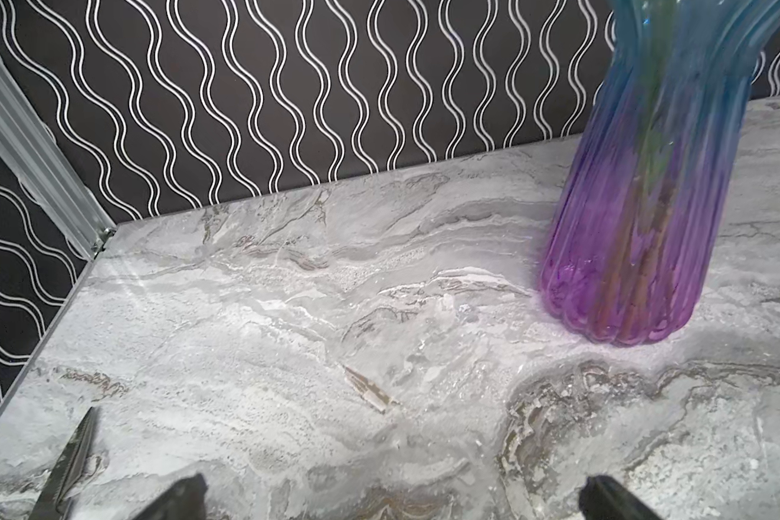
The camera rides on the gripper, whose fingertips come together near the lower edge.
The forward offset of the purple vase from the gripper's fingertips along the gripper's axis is 4.8 inches.
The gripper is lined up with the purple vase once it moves 4.9 inches right and 4.3 inches up.
